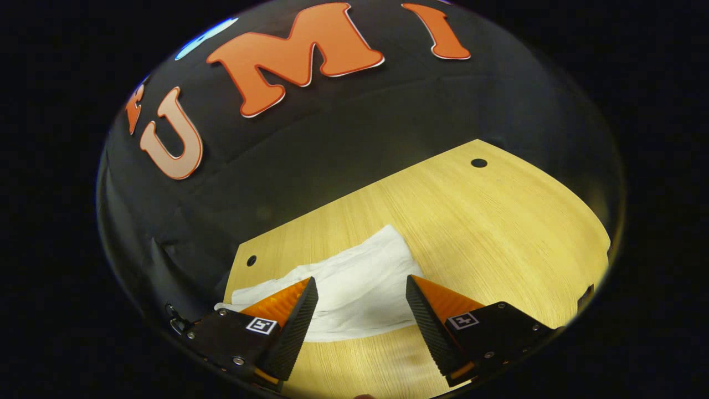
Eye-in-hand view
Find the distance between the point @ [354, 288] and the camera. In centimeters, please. about 34.2 centimetres
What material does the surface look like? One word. Wood
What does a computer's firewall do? It filters network traffic to block unwanted connections.
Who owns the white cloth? The photo can't show who owns the white cloth.
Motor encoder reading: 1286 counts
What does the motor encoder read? The motor encoder reads 1286 counts.
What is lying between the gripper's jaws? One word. Cloth
